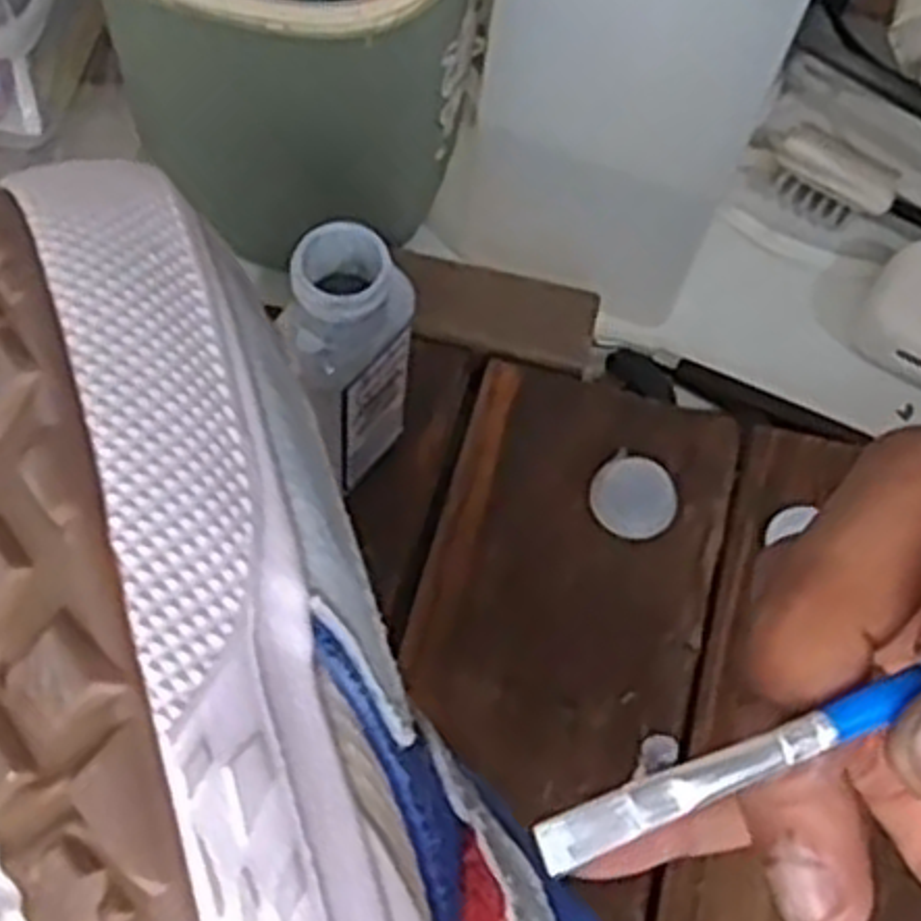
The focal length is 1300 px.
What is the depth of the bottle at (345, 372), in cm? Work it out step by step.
Edges: (314, 227), (397, 441)
True size: about 6.9 cm
Size in pixels = sqrt((397 - 314)^2 + (441 - 227)^2) = 230 px
Depth = focal length * true size / size in pixels = 1300 * 6.9 / 230 = 39.0 cm
